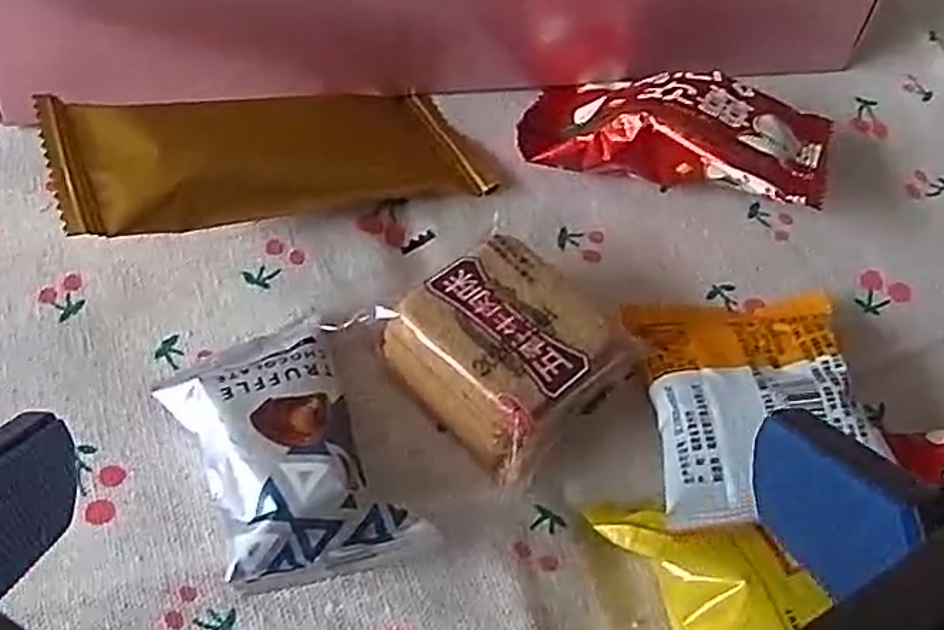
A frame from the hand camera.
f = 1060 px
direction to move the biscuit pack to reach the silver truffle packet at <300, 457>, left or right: left
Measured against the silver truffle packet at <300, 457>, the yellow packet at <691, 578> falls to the right in the image.
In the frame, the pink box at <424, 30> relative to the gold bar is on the right.
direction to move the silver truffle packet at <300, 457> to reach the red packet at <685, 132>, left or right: right
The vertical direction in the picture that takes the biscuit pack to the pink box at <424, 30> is up.
